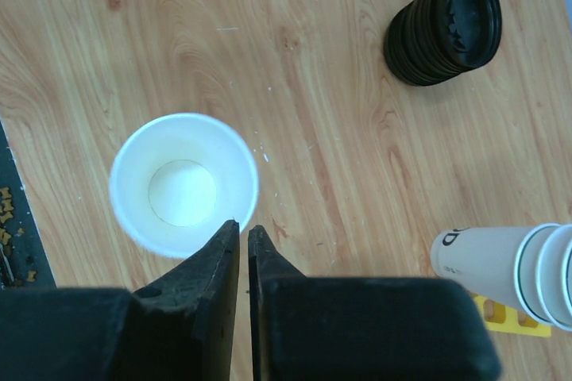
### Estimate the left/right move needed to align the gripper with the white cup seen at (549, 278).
My estimate is 23.5 centimetres to the right.

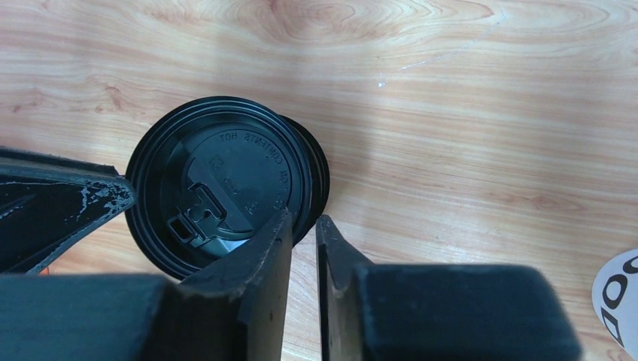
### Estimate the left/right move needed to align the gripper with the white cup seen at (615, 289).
My estimate is 16.8 centimetres to the right.

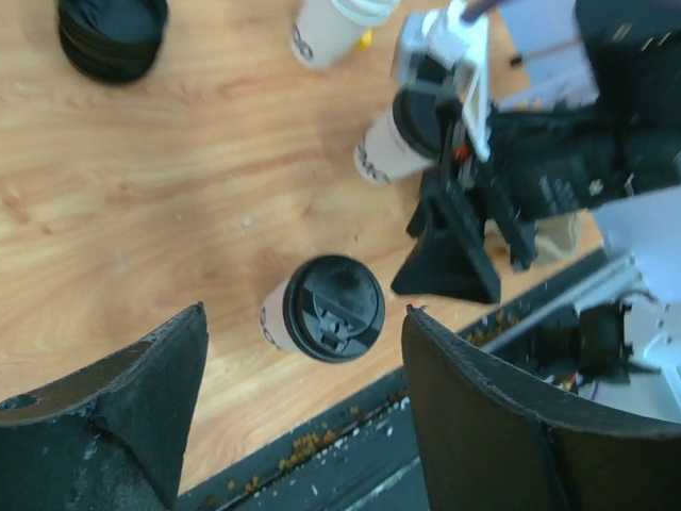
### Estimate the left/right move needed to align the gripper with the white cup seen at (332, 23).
My estimate is 2.6 centimetres to the right.

